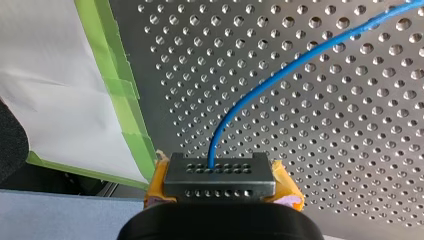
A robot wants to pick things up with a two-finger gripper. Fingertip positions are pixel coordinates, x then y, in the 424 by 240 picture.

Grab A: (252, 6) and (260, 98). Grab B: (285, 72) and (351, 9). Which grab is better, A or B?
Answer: A

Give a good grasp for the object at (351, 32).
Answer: [[311, 73], [321, 10]]

